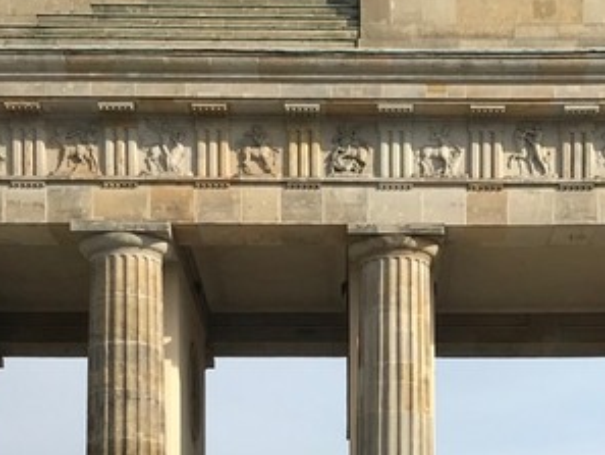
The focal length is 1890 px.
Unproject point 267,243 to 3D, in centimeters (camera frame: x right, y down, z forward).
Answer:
(-60, 29, 3344)

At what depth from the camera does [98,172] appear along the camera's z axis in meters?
32.5

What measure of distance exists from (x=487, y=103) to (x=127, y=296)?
22.7 feet

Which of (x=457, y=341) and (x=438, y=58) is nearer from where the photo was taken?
(x=438, y=58)

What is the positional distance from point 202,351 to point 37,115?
9.92 m

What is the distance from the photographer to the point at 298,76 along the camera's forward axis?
32.1 metres

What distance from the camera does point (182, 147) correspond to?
3261cm

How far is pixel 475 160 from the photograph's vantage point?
32.3 m

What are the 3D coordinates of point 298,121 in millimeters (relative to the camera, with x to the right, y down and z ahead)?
(-63, -1810, 32505)

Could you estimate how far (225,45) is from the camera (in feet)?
105

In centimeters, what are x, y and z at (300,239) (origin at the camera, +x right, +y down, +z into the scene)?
(-3, 21, 3298)

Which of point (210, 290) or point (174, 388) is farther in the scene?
point (210, 290)

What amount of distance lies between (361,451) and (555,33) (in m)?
8.05

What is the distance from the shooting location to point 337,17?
33566 mm

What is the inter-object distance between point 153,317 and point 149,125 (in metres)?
3.27

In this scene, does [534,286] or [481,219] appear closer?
[481,219]

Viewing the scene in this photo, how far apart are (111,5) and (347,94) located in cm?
506

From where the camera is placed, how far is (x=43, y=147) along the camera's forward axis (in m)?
32.7

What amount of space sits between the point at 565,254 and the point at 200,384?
8.83 meters

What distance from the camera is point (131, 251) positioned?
106 feet

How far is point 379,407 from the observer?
105 ft
